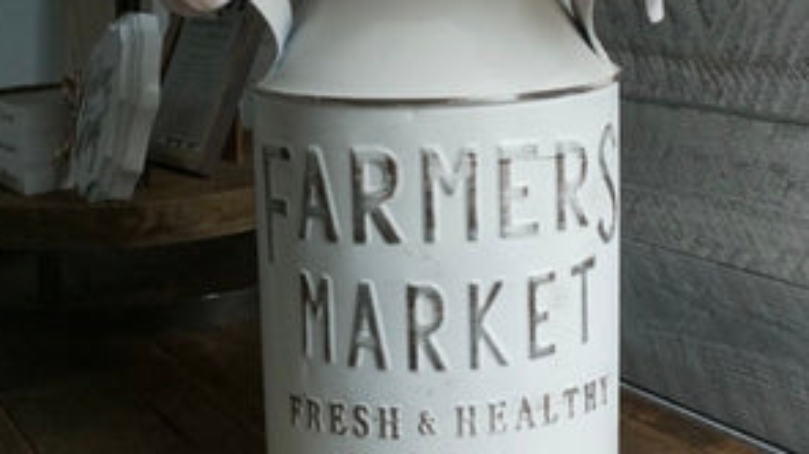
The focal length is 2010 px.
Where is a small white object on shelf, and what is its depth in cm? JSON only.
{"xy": [118, 108], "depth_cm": 98.8}
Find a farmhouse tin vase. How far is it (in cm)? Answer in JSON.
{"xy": [435, 217], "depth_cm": 71.1}
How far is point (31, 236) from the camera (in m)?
0.971
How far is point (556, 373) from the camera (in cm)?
73.1
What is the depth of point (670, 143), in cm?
95.3
